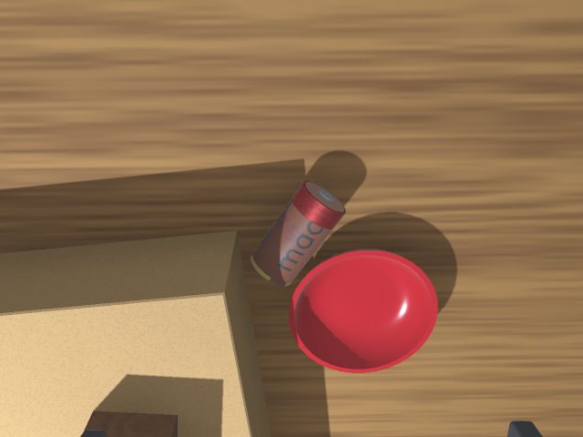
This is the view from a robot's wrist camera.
Query: Who's closer to the camera, the bowl near (363, 310) or the point at (107, 106)?
Options: the point at (107, 106) | the bowl near (363, 310)
Result: the point at (107, 106)
Query: Who's closer to the camera, the point at (424, 386) or the battery near (297, 234)?
Options: the battery near (297, 234) | the point at (424, 386)
Result: the battery near (297, 234)
Query: Who's closer to the camera, the point at (95, 45) or the point at (47, 232)?
Options: the point at (95, 45) | the point at (47, 232)
Result: the point at (95, 45)
Query: Who's closer to the camera, the box near (100, 339) or the point at (551, 189)?
Options: the box near (100, 339) | the point at (551, 189)
Result: the box near (100, 339)
Query: Estimate the camera's range to the point at (94, 26).
Options: 21.7 centimeters | 10.6 centimeters
Result: 21.7 centimeters
Query: What's the distance from my viewpoint to the point at (56, 180)?
Options: 24.8 centimeters | 13.2 centimeters | 87.4 centimeters | 46.5 centimeters
Result: 24.8 centimeters
